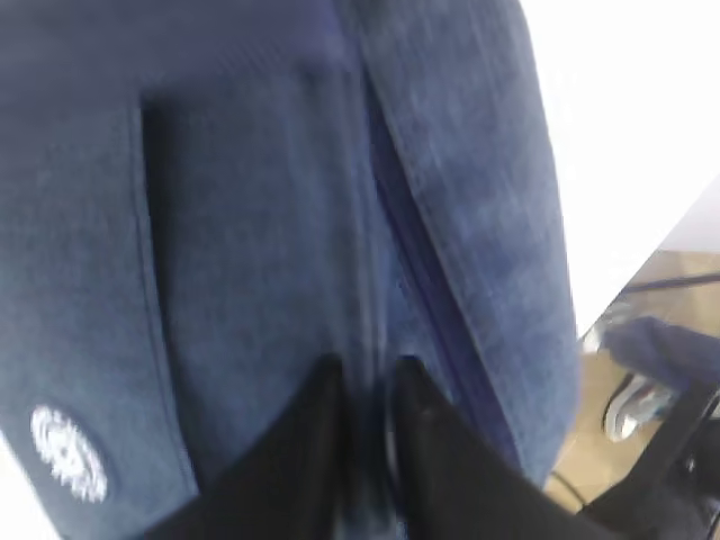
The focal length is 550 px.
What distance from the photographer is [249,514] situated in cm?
6.6

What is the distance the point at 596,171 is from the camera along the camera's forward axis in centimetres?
45.7

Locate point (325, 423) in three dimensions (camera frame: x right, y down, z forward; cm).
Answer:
(-0.6, 2.8, 9.0)

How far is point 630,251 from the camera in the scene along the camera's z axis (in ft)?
1.621

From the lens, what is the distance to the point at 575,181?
0.444m

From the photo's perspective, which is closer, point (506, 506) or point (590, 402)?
point (506, 506)

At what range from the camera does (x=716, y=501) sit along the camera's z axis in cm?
46.7

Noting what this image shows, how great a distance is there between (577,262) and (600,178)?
2.85 inches

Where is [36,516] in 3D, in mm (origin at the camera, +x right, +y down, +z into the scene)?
(-153, 125, 263)

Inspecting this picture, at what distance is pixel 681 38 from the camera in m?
0.501

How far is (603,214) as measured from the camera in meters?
0.468

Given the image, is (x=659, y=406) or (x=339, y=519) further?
(x=659, y=406)

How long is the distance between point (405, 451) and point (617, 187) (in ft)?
1.442

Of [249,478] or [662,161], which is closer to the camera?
[249,478]

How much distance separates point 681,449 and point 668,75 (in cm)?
32.5

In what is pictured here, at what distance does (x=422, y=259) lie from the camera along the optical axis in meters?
0.147

